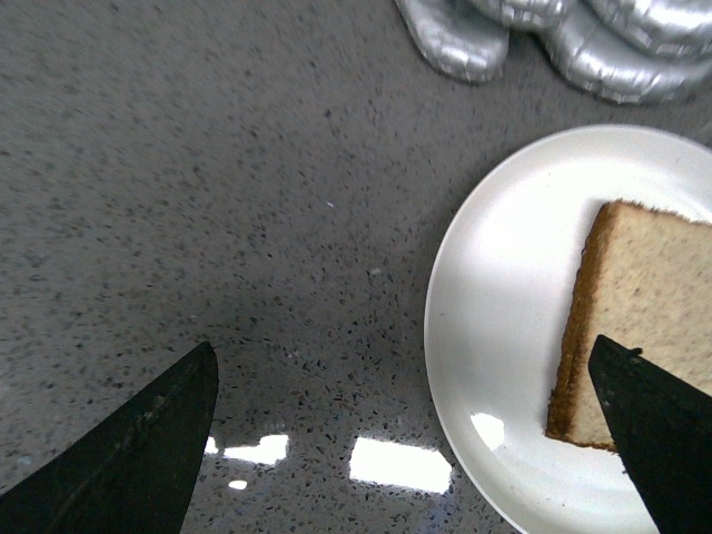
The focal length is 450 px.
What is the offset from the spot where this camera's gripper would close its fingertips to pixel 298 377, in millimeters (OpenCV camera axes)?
(-34, 25, 83)

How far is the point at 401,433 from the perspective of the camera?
18.6 cm

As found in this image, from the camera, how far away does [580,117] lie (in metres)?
0.222

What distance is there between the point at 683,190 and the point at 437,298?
0.138 m

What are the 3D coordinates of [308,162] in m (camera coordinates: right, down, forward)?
(-0.021, -0.050, 0.200)

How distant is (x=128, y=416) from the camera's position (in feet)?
0.244

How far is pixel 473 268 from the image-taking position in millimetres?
198

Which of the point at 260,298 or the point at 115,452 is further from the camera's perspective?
the point at 260,298

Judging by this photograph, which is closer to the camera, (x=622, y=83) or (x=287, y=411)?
(x=287, y=411)

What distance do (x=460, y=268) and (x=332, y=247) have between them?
0.057 m

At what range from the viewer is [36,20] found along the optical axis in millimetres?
197

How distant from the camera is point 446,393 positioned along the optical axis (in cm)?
18.4

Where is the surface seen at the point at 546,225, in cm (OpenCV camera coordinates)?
(9.0, -2.3, 20.7)

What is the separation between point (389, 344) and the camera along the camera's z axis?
0.191m

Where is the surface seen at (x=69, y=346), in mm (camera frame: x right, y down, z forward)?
(-114, 29, 176)

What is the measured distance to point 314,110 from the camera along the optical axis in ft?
0.672

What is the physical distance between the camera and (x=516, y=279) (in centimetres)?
20.1

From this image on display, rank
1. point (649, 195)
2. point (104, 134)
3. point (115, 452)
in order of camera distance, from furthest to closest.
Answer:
point (649, 195)
point (104, 134)
point (115, 452)

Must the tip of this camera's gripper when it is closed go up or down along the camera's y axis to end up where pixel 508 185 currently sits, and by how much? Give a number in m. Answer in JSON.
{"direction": "up", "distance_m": 0.058}

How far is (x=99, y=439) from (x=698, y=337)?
0.220 meters

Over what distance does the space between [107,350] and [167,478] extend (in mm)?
118

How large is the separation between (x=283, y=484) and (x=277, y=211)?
0.113 meters

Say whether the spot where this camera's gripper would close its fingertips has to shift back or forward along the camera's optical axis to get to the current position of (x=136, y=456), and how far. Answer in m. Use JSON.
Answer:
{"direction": "back", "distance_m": 0.032}

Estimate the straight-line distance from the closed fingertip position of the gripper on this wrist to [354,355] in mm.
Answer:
89

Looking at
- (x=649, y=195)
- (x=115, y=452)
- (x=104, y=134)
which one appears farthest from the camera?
(x=649, y=195)

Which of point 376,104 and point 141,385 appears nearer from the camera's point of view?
point 141,385

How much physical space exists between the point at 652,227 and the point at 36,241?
0.265 metres
